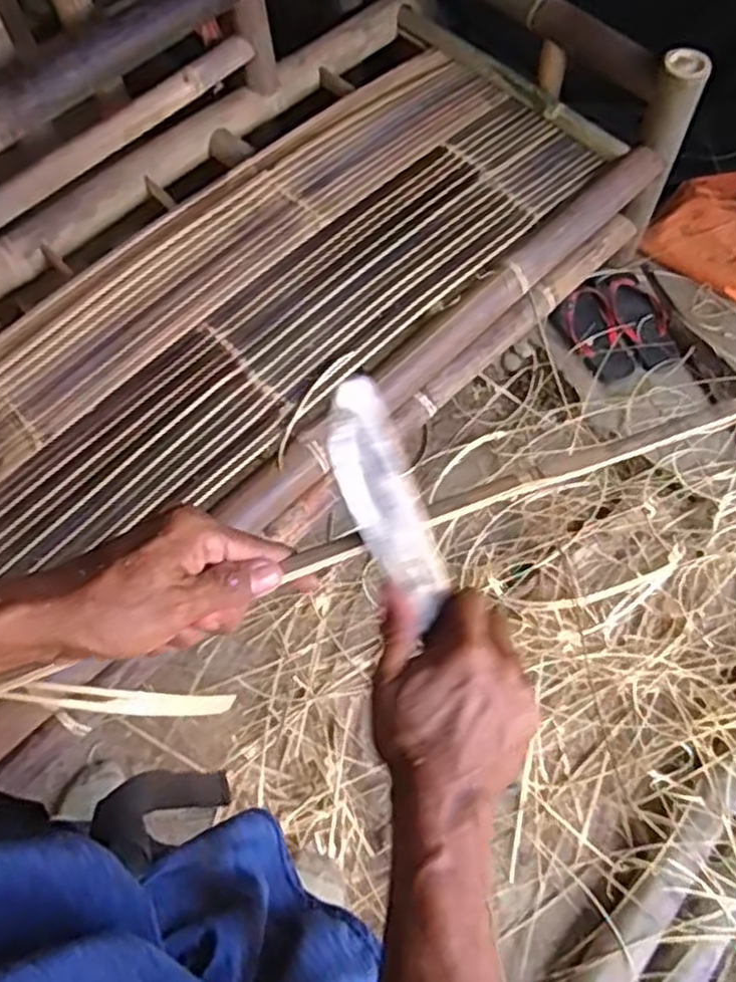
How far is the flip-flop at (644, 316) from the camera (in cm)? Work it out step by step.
Edges: (613, 274), (665, 365)
Actual span ≈ 21.4 cm
Span in the image = √((665 - 613)² + (365 - 274)²) = 105 px
Focal length ≈ 780 px
Depth = focal length × actual span / span in the image = 780 × 21.4 / 105 = 159.0 cm
